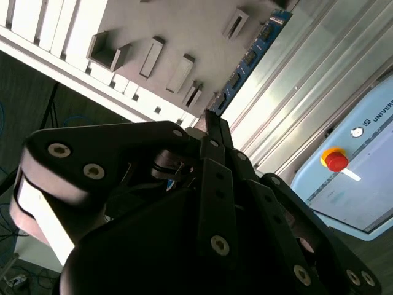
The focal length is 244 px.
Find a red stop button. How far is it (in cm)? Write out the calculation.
Pixel: (337, 159)
Edge pixels: (328, 149), (342, 169)
Size in pixels = √((342 − 328)² + (169 − 149)²) = 24 px
Real size ≈ 3.5 cm
Depth = focal length × real size / size in pixels = 244 × 3.5 / 24 = 35.6 cm
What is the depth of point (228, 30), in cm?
29.8
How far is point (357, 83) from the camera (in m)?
0.346
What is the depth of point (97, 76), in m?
0.367
